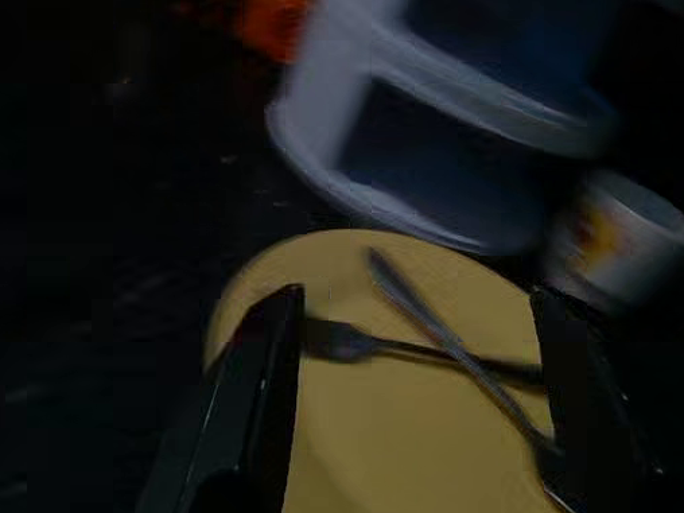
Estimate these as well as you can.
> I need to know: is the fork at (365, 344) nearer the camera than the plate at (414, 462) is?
No
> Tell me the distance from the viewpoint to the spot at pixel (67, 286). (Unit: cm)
About 23.0 cm
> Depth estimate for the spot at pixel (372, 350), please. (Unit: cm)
About 25.6 cm
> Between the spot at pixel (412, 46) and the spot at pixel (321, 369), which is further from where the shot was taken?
The spot at pixel (412, 46)
